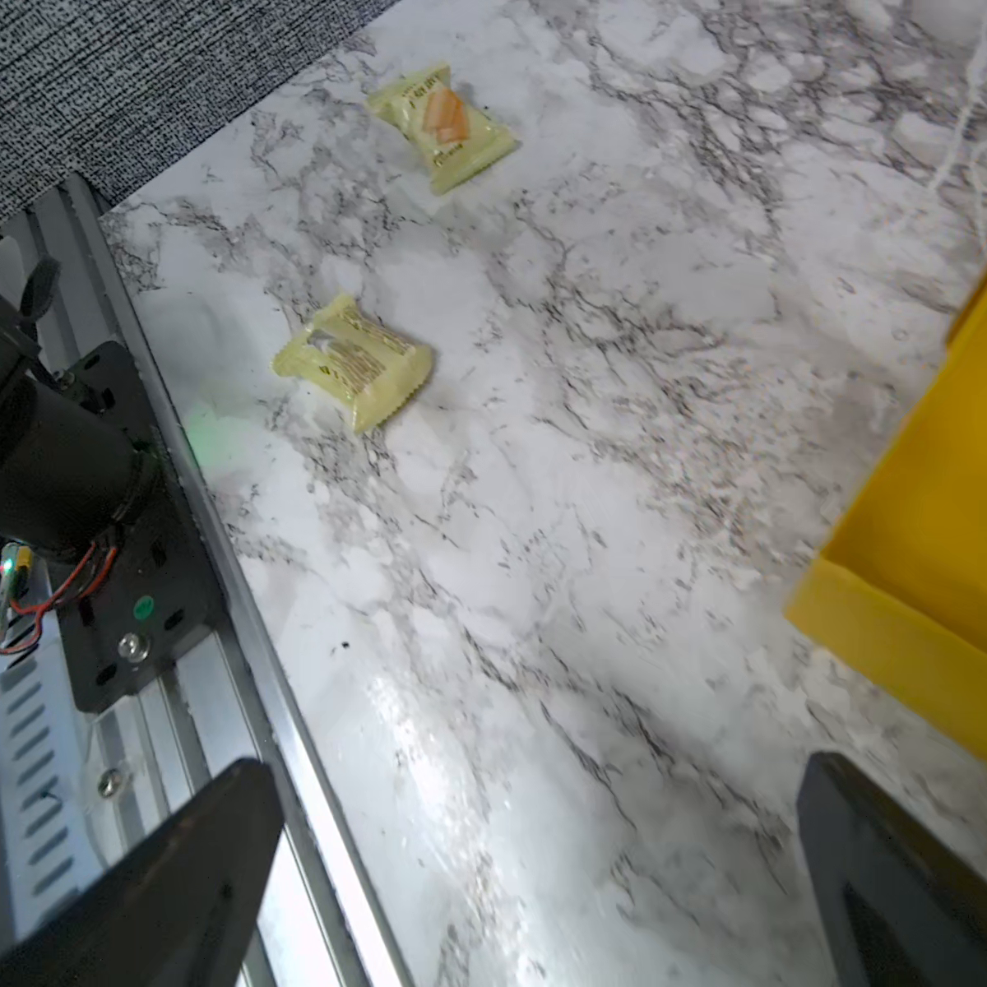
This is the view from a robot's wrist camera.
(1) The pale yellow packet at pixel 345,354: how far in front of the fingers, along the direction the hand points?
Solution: Something like 19.8 cm.
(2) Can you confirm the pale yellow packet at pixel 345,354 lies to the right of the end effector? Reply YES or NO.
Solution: NO
